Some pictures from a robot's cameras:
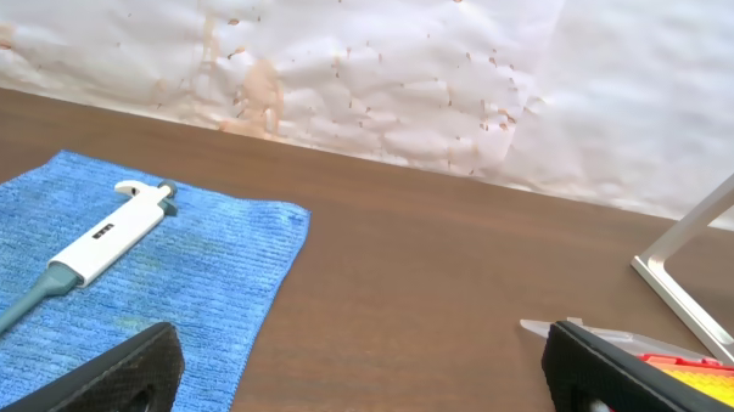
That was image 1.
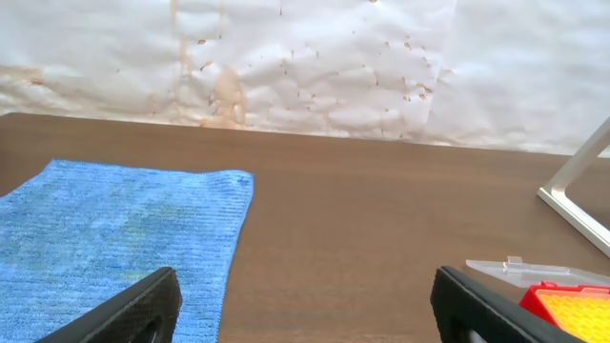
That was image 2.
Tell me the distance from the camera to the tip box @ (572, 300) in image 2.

23 cm

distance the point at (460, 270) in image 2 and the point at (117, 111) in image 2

63 cm

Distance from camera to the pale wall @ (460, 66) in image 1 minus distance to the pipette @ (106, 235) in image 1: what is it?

25 cm

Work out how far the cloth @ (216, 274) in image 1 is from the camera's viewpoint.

34 cm

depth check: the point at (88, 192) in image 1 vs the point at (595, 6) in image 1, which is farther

the point at (595, 6) in image 1

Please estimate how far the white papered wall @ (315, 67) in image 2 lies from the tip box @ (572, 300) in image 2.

47 cm

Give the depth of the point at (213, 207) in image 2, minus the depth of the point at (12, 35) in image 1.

-13 cm

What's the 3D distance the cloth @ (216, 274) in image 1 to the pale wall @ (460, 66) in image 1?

44 cm

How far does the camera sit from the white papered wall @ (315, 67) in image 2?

56 cm

